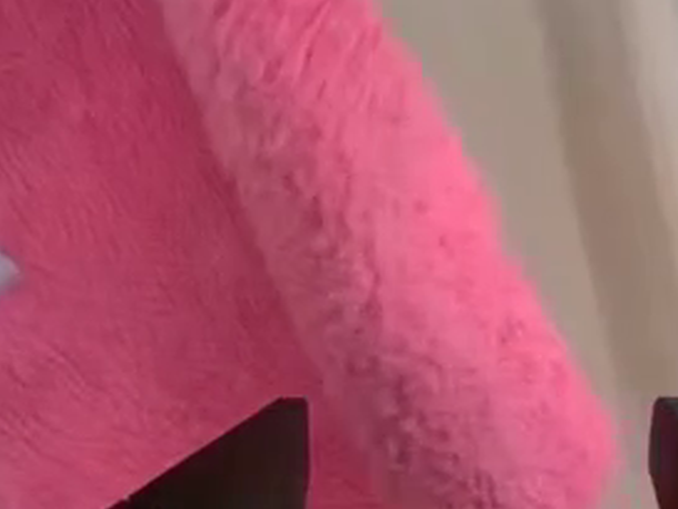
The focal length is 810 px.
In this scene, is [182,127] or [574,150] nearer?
[182,127]

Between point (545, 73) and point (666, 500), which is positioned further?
point (545, 73)

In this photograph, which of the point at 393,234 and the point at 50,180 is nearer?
the point at 393,234

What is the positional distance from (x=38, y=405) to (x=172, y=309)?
0.097 ft

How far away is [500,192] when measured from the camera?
0.198 metres

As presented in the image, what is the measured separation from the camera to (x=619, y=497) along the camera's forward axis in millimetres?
177

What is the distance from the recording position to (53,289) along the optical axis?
6.24 inches

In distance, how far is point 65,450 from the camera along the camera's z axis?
0.150m

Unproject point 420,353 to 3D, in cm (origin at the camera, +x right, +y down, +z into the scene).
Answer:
(1.2, 1.5, 11.9)

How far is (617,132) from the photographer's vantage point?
0.214m

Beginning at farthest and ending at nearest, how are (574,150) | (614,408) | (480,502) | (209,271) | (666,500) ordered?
(574,150) → (614,408) → (209,271) → (480,502) → (666,500)

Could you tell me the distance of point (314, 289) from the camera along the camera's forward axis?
0.402ft

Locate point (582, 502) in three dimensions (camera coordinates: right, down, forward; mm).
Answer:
(39, 40, 124)

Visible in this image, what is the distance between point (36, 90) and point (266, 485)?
0.375 ft

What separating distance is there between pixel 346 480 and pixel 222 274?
47mm

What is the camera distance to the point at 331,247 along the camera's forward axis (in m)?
0.122

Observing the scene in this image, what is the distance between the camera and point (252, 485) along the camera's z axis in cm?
7.9

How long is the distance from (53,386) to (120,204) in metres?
0.037

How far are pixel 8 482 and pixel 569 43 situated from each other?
17.4 cm

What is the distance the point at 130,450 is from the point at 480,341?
71 millimetres

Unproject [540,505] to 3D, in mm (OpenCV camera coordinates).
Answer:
(31, 38, 118)

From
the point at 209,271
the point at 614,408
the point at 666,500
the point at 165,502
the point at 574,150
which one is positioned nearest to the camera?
the point at 165,502

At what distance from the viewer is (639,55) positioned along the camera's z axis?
22.6cm
